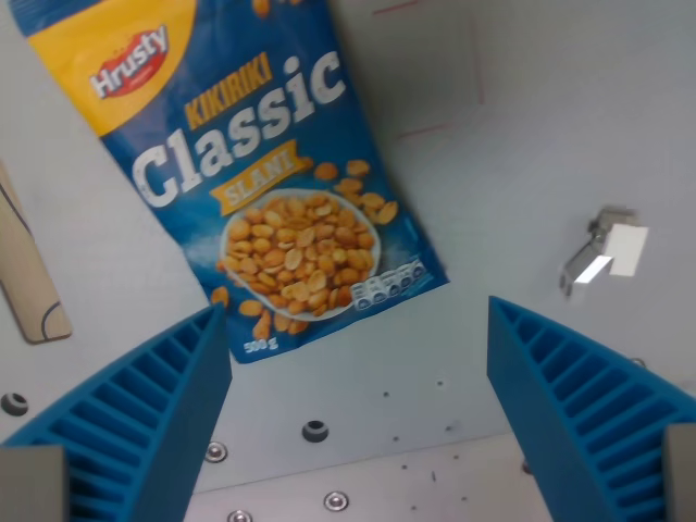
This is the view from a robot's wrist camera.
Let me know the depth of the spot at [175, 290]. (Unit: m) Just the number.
0.406
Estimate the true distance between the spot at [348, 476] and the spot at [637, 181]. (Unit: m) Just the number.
0.270
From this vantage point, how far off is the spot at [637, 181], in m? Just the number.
0.382
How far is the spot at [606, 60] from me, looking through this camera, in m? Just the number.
0.355
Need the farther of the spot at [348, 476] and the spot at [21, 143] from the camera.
spot at [348, 476]
